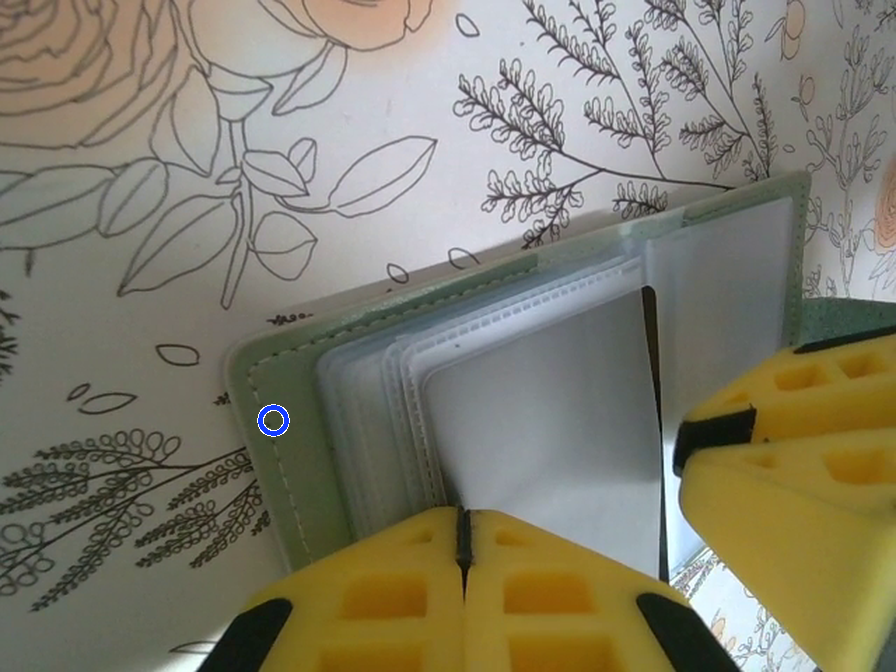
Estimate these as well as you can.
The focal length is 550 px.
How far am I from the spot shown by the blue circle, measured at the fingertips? about 3.8 cm
